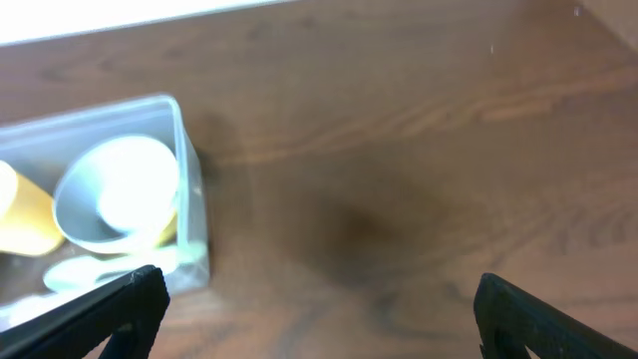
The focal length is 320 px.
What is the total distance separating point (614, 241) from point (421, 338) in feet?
0.749

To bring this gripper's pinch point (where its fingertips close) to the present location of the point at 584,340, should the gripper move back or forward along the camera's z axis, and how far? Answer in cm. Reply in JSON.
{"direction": "back", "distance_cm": 3.6}

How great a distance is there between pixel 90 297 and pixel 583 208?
440 millimetres

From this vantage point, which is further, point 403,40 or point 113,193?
point 403,40

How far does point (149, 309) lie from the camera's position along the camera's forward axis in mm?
88

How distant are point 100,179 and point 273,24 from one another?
0.362 m

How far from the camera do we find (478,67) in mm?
469

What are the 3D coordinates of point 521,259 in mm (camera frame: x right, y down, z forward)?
(207, 82, 322)

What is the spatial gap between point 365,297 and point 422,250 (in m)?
0.077

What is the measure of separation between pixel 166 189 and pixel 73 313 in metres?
0.306

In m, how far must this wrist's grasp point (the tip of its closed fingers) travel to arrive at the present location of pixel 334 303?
0.232

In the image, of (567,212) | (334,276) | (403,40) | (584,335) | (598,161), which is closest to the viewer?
(584,335)

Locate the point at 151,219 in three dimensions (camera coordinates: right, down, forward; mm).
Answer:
(-179, 45, 349)

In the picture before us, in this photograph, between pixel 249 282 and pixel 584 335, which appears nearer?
pixel 584 335

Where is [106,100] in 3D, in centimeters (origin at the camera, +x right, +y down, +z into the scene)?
(-30.4, -11.3, 46.4)

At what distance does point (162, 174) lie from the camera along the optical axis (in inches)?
13.57

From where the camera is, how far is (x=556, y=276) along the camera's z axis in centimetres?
31.2

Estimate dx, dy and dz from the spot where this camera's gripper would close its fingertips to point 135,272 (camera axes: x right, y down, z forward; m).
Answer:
(-0.047, -0.010, -0.010)

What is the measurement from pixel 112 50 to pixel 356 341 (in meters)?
0.563

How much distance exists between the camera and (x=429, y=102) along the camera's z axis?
17.21 inches

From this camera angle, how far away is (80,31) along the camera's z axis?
1.771 ft

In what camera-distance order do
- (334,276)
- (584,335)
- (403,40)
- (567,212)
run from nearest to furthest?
(584,335)
(334,276)
(567,212)
(403,40)

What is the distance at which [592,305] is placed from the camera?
0.298 m

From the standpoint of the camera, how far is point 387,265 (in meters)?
0.326

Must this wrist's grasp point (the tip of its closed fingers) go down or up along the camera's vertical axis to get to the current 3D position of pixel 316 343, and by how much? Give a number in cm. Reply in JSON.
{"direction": "down", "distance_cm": 11.5}

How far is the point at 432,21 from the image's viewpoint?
0.529 metres

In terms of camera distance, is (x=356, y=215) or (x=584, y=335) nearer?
(x=584, y=335)
